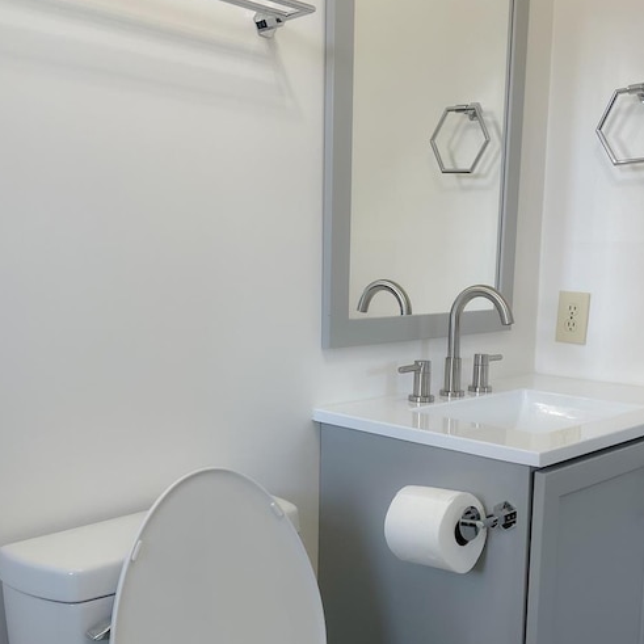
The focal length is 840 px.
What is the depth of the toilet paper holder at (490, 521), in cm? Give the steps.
Endpoints: (454, 531), (515, 510)
True size: about 10.2 cm
Size in pixels = sqrt((515 - 454)^2 + (531 - 510)^2) = 65 px
Distance from the camera = focal length * true size / size in pixels = 840 * 10.2 / 65 = 131.8 cm
